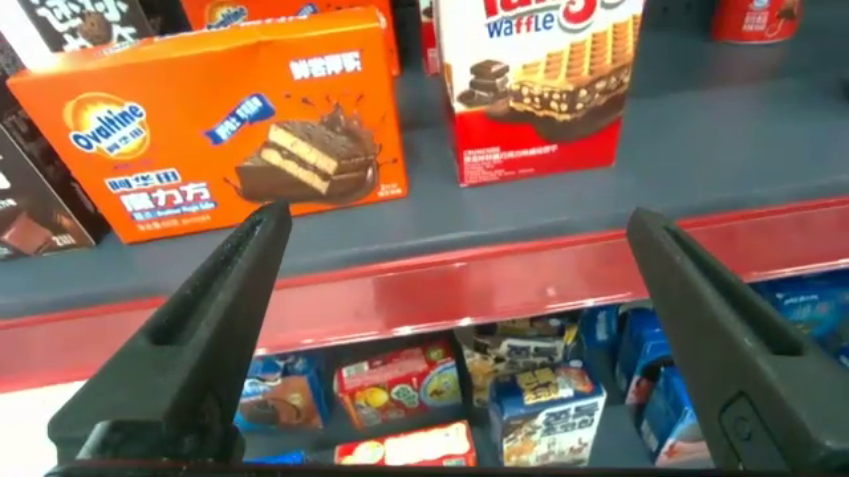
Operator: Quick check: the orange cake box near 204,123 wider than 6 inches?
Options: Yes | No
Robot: No
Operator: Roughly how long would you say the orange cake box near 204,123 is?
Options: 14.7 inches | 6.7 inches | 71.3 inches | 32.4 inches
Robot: 6.7 inches
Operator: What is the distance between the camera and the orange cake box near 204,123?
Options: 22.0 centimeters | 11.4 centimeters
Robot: 22.0 centimeters
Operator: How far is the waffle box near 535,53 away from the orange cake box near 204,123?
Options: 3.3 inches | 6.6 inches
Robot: 6.6 inches
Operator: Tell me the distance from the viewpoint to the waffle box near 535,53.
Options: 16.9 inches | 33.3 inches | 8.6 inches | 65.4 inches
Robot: 8.6 inches
